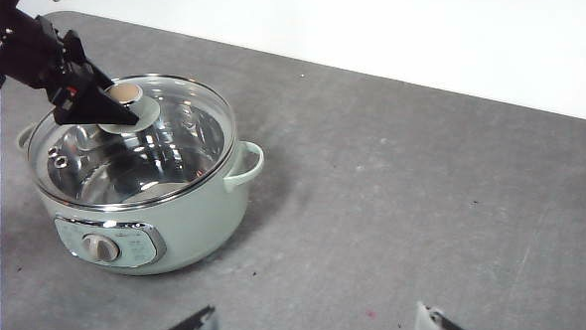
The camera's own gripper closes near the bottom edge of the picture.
<question>Which way to the pot at (x=200, y=234) from the tool tip, left or right?</question>
<answer>left</answer>
<question>Robot self-check: advance 0.17 m in gripper direction; still short of the pot at (x=200, y=234)? Answer yes or no.</question>
<answer>yes</answer>
